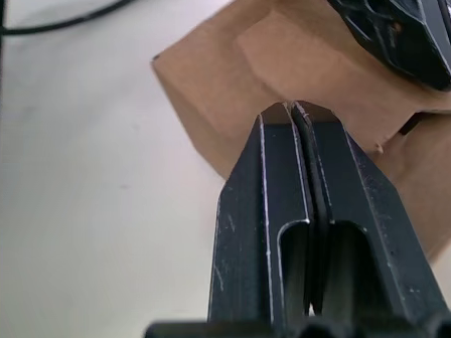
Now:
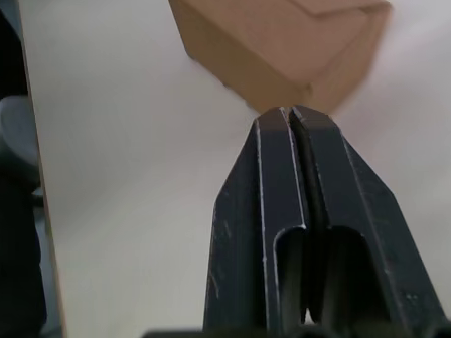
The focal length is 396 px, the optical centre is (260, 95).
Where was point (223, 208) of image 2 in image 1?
on the gripper
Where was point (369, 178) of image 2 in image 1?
on the gripper
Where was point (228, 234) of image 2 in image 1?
on the gripper
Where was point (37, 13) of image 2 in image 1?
[13, 82]
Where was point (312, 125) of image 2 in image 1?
on the gripper
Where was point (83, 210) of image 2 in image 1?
out of view
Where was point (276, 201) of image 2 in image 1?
on the gripper
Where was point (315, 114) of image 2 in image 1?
on the gripper
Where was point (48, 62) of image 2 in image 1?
[13, 157]
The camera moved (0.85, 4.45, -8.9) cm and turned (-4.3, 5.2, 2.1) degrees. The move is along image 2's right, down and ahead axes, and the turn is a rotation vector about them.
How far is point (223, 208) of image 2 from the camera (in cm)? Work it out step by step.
Same point in image 1: it moves with the camera, so can't triangulate
Depth by eye ~ 6.4 cm
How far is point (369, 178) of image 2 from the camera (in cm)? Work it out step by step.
Same point in image 1: it moves with the camera, so can't triangulate
Depth by eye ~ 6.8 cm
